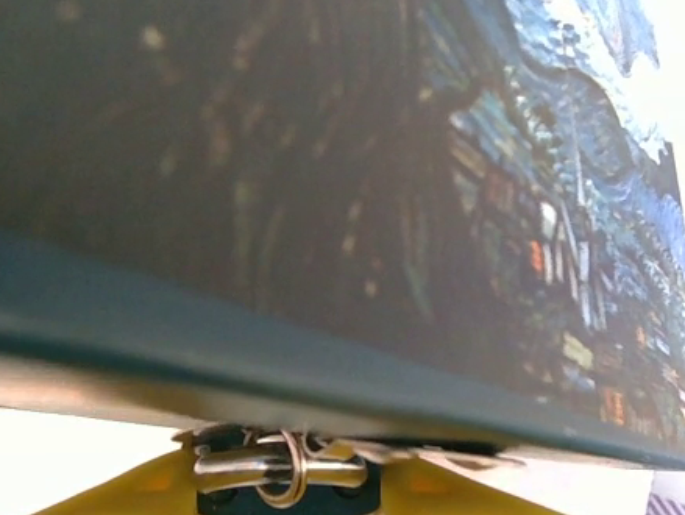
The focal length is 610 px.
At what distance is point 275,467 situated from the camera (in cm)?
7.3

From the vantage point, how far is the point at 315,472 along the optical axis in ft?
0.244

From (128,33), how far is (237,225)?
1.2 centimetres

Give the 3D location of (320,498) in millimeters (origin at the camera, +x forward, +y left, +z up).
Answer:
(81, 3, -32)

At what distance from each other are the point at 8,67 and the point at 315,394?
0.087ft

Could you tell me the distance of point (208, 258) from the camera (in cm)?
3.4

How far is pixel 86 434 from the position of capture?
0.139 metres

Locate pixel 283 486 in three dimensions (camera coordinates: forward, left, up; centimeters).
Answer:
(7.5, 0.7, -2.8)

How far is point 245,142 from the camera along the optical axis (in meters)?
0.037

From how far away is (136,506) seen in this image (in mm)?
71

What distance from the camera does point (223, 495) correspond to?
0.260ft

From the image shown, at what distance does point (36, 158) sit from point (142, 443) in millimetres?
139

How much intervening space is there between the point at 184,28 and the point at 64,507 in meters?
0.060

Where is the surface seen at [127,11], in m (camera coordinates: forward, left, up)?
(0.032, 0.011, 0.013)

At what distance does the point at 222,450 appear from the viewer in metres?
0.077

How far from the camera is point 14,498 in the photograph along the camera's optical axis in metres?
0.127
